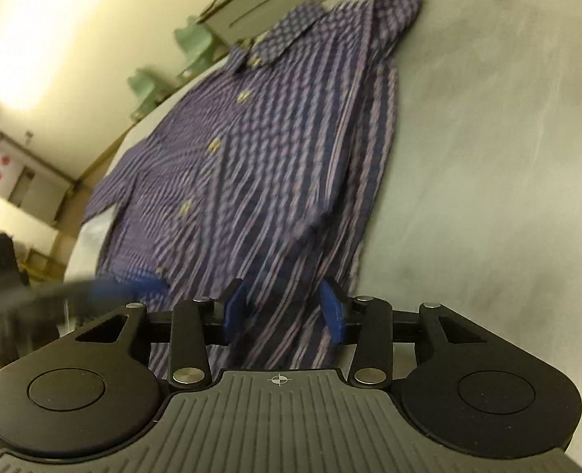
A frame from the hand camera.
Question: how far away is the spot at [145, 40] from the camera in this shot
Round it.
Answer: 1.65 m

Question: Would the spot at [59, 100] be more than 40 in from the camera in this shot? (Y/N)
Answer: Y

